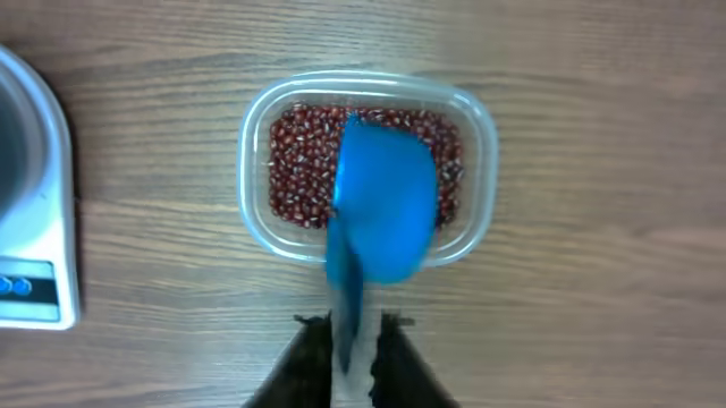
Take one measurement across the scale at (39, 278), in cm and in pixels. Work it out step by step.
Actual span ~ 19.6 cm
Opposite edges: (39, 77), (39, 328)
Span in the image = 328 - 77 = 251 px
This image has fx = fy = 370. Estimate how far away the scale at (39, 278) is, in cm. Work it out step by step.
Depth = focal length * actual span / span in the image = 370 * 19.6 / 251 = 28.9 cm
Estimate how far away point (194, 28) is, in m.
0.276
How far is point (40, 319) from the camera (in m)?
0.293
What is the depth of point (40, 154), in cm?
25.6
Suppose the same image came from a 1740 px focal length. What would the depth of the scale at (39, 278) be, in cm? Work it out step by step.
Depth = focal length * actual span / span in the image = 1740 * 19.6 / 251 = 135.9 cm
